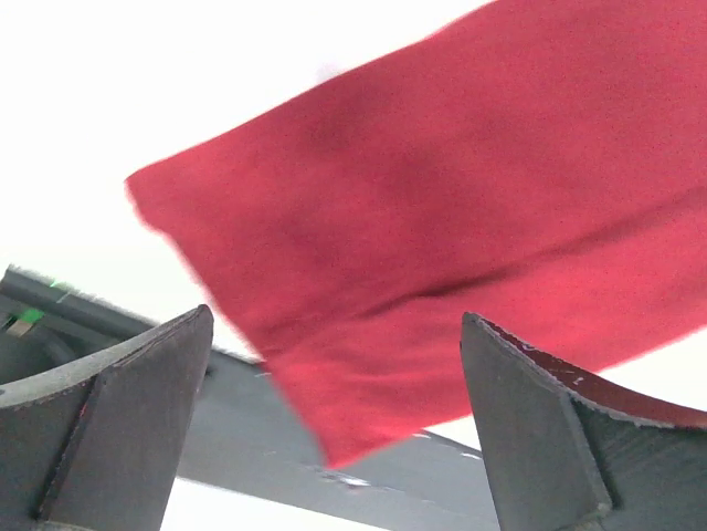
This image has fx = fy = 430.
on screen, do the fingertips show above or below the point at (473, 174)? below
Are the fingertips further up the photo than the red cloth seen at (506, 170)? no
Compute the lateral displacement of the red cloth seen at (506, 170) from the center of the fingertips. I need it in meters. 0.078 m right
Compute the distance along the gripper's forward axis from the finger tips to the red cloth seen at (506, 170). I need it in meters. 0.086 m
